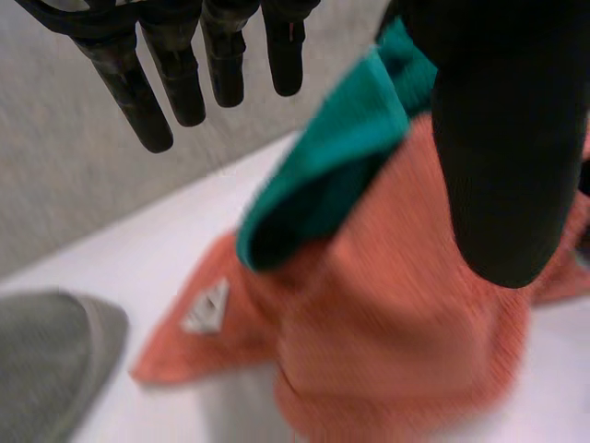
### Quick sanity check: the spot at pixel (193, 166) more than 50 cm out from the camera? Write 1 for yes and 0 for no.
1

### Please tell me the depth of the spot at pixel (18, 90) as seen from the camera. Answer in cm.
54.9 cm

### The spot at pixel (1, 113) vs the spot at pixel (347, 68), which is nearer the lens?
The spot at pixel (1, 113)

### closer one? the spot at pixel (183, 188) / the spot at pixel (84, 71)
The spot at pixel (84, 71)

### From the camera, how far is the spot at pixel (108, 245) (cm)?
55.4 cm

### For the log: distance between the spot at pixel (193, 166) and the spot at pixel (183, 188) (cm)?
4.7 cm

